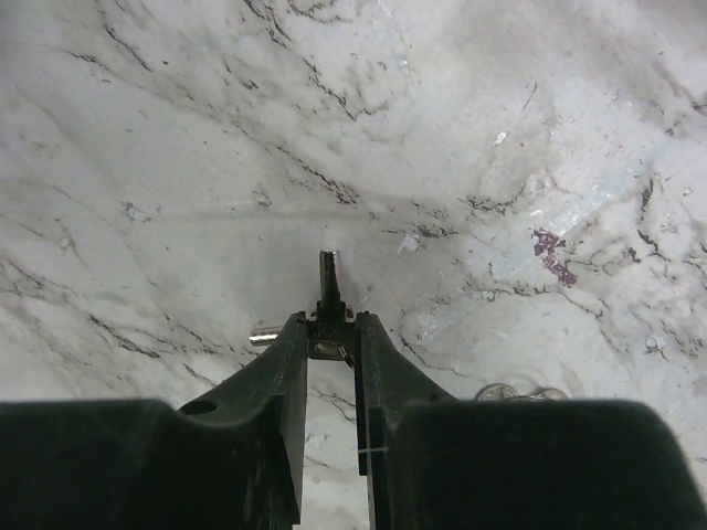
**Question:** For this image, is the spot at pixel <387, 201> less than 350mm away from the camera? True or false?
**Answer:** true

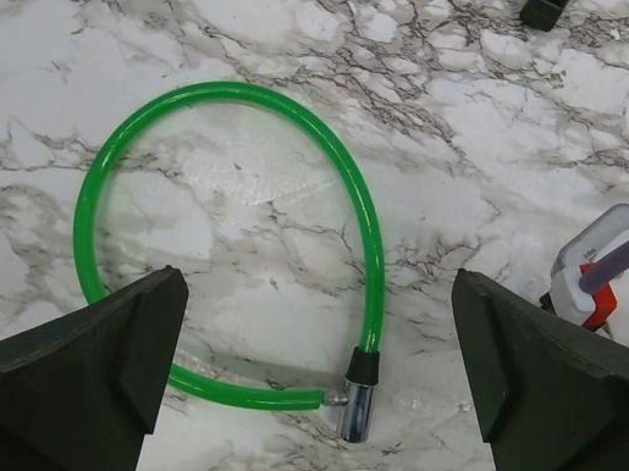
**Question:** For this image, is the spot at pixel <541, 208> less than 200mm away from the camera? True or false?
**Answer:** false

